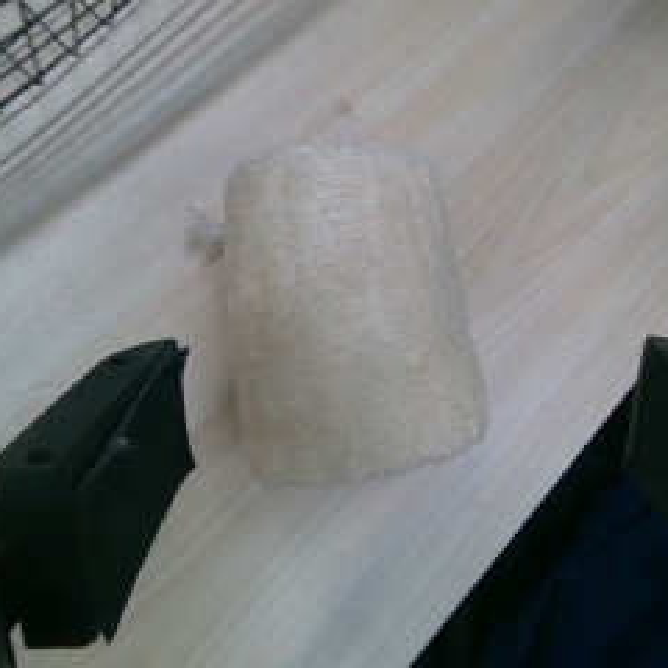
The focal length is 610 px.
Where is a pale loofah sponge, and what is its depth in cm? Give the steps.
Pixel: (360, 393)
Opposite edges: (329, 147), (370, 475)
Size in the image = sqrt((370 - 329)^2 + (475 - 147)^2) = 331 px
Physical size ≈ 7.5 cm
Depth = focal length * physical size / size in the image = 610 * 7.5 / 331 = 13.8 cm
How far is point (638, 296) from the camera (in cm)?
23.9
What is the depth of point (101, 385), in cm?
8.2
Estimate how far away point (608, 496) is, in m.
0.286
